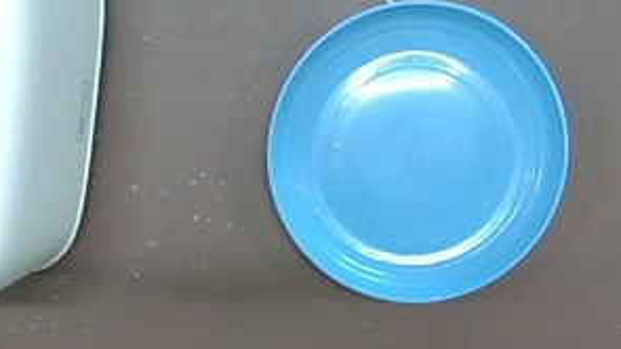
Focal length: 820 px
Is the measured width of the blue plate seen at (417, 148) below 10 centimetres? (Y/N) N
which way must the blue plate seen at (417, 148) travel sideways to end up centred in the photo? left
